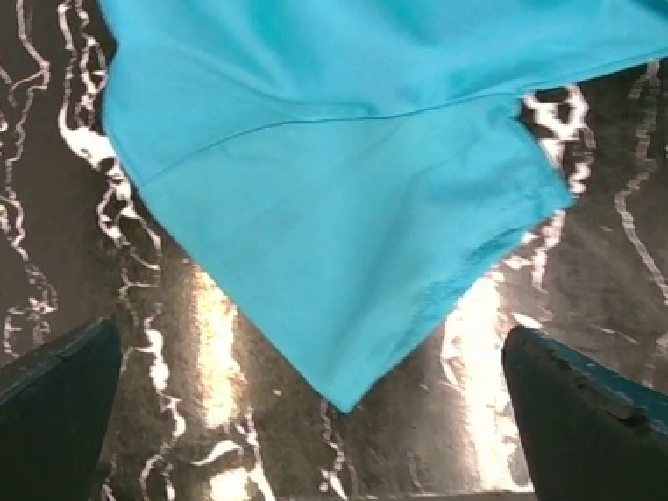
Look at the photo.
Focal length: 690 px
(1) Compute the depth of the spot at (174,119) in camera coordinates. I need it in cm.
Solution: 31 cm
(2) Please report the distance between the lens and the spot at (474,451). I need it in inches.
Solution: 12 in
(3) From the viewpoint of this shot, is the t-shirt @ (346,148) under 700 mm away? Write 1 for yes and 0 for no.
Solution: 1
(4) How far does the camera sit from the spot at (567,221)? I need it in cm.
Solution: 31 cm
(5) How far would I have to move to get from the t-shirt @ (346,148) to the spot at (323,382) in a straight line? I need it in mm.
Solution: 107 mm
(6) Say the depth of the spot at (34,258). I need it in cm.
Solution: 33 cm
